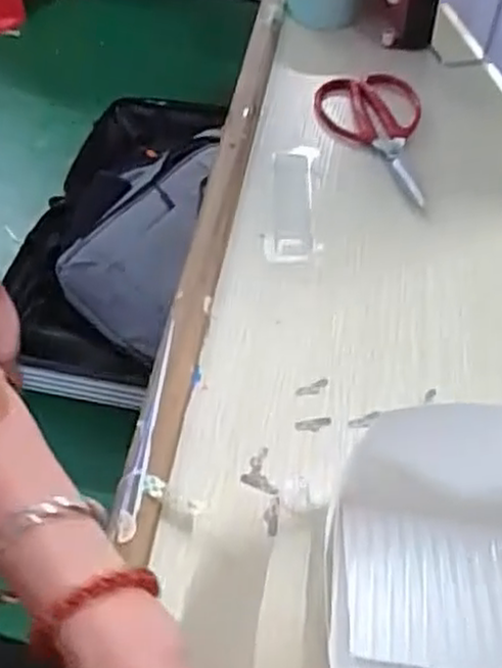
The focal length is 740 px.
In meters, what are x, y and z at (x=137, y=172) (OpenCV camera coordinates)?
(-0.206, -0.294, 1.335)

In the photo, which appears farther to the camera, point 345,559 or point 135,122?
point 135,122

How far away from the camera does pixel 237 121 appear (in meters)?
0.67

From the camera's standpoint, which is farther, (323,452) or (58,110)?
(58,110)

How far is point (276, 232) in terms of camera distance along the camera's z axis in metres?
0.60

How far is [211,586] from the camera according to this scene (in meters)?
0.43

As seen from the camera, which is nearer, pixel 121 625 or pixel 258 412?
pixel 121 625

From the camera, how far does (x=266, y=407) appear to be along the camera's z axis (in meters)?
0.50

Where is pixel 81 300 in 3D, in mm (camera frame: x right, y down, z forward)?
(-285, -57, 1253)

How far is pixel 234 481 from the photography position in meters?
0.47

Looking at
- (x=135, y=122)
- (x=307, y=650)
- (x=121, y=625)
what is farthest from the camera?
(x=135, y=122)

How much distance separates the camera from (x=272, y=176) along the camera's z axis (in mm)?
637

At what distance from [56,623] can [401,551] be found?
21.2 centimetres

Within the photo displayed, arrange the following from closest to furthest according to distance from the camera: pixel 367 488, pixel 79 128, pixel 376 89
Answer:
pixel 367 488
pixel 376 89
pixel 79 128

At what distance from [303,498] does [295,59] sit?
508 mm

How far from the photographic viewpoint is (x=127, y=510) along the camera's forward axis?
441mm

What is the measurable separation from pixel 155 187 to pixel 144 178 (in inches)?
1.51

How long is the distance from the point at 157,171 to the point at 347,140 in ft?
2.26

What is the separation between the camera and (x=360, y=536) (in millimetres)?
443

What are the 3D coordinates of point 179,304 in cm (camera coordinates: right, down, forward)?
(-5.1, -2.1, 53.3)

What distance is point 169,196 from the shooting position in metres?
1.28

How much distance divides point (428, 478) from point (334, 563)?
2.90 inches

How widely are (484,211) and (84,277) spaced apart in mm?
778
